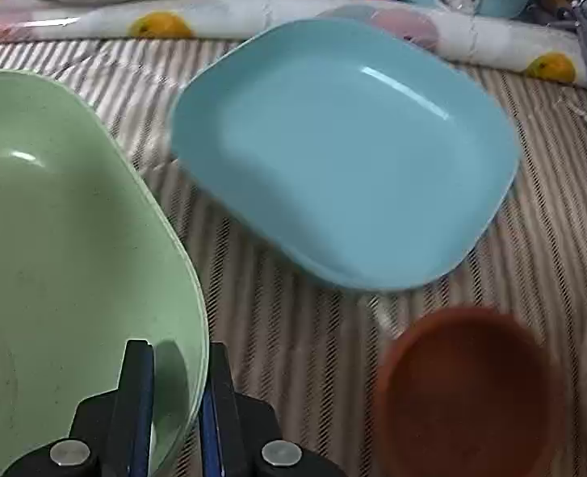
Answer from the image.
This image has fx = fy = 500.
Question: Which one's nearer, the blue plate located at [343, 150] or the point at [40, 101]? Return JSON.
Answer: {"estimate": "point at [40, 101]"}

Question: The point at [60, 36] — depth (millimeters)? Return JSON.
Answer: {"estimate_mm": 267}

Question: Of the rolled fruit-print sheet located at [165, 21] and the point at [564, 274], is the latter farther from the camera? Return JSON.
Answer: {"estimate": false}

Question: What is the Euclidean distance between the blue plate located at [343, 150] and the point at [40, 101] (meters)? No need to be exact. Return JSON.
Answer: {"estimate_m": 0.14}

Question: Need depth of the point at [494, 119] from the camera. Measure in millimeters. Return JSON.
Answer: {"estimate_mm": 224}

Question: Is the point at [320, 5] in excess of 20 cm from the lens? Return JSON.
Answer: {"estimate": true}

